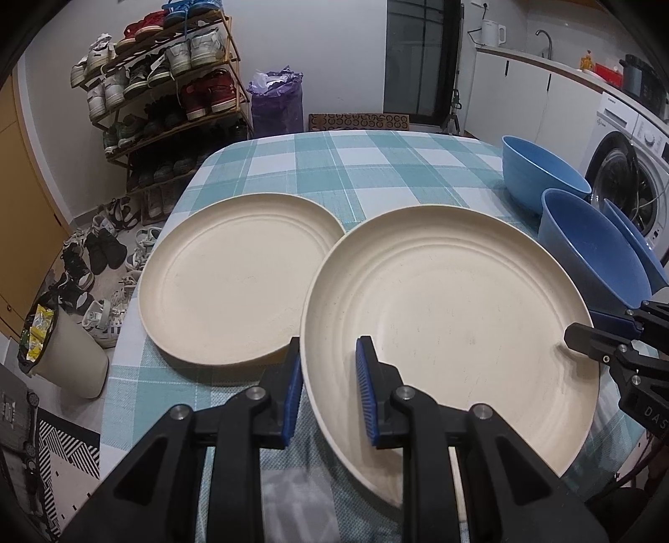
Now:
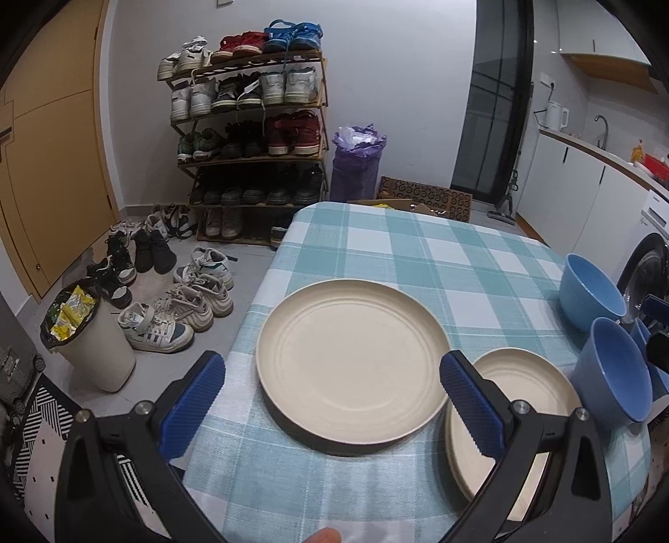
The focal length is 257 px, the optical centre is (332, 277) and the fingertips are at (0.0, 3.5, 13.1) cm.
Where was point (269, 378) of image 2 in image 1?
[152, 316]
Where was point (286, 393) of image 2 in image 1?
[168, 328]
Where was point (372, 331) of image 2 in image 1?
[262, 243]
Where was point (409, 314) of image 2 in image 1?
[302, 216]
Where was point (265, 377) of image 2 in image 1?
[146, 316]
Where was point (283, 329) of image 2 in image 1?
[170, 264]
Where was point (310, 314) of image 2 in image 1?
[196, 243]
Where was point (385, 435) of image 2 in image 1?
[270, 347]
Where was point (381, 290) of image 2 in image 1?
[270, 200]
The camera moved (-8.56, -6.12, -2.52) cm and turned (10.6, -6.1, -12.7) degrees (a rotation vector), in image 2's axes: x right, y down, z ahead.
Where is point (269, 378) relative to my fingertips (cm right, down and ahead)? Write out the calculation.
Same point in image 1: (152, 316)
Lens distortion: too large to triangulate
Depth ~ 22.1 cm
Right of the camera ~ -5.8 cm
Down from the camera ~ 9.5 cm
Offset = (right, down, depth) - fingertips = (-5.8, 9.5, 22.1) - (0.0, 3.5, 13.1) = (-5.8, 6.0, 9.0) cm
If I closed now, would that point be between the fingertips? no
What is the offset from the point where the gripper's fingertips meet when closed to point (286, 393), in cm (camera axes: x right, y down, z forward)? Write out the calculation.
Same point in image 1: (168, 328)
Lens distortion: too large to triangulate
Depth ~ 21.5 cm
Right of the camera ~ -4.2 cm
Down from the camera ~ 10.6 cm
Offset = (right, down, depth) - fingertips = (-4.2, 10.6, 21.5) - (0.0, 3.5, 13.1) = (-4.2, 7.1, 8.4) cm
If I closed now, would that point be between the fingertips? no
